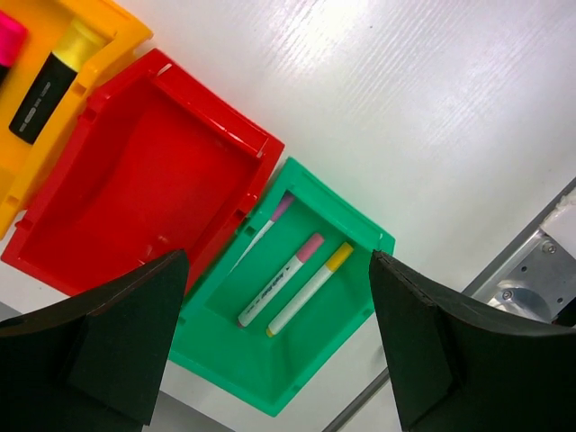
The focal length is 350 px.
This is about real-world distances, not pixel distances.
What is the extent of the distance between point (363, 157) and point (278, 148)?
85mm

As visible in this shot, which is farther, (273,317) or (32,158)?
(273,317)

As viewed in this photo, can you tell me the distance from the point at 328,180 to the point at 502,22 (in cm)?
19.5

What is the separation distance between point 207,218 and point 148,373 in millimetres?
217

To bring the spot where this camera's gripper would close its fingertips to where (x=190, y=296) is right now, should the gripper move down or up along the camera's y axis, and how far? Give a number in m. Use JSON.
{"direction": "down", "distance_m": 0.041}

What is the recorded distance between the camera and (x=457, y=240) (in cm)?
34.8

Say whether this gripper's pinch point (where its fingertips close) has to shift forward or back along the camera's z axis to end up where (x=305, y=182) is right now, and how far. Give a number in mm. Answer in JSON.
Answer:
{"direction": "forward", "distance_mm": 134}

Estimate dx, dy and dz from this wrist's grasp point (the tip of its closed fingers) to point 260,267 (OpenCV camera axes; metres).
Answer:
(-0.023, 0.030, 0.188)

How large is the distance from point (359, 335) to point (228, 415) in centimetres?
17.3

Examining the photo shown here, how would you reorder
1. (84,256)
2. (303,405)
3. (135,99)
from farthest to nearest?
(303,405) → (84,256) → (135,99)

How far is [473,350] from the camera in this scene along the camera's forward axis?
0.213 ft

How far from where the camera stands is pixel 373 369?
1.265 feet

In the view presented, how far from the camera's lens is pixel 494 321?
2.87 inches

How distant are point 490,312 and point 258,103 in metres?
0.257

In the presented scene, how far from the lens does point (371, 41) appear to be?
0.950 feet

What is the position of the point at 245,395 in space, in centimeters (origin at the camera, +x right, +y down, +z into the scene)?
(-3.8, 14.7, 28.8)

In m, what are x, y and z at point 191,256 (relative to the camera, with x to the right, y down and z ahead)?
(-0.081, 0.033, 0.285)

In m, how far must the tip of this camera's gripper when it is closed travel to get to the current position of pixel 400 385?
0.066

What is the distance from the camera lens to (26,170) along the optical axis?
227 mm

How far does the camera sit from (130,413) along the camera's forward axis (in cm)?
9.9

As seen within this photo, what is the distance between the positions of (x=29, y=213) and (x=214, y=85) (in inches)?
6.50

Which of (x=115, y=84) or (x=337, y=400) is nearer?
(x=115, y=84)

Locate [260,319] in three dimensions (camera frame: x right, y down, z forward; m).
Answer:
(-0.031, 0.103, 0.353)

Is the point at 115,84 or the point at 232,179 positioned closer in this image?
the point at 115,84

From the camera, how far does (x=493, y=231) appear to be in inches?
13.69

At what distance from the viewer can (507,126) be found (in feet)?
1.042

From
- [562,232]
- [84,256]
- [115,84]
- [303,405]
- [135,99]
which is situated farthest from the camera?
[303,405]
